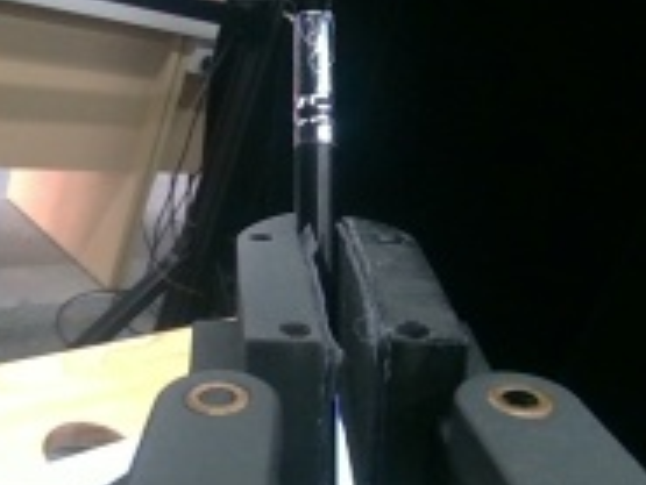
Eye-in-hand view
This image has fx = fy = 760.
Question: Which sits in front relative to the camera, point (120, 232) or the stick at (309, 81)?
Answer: stick at (309, 81)

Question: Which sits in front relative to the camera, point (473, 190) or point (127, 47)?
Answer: point (473, 190)

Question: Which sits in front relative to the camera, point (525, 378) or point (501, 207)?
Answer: point (525, 378)

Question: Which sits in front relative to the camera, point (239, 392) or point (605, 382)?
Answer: point (239, 392)

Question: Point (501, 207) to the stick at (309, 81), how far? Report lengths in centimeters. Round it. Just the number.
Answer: 117

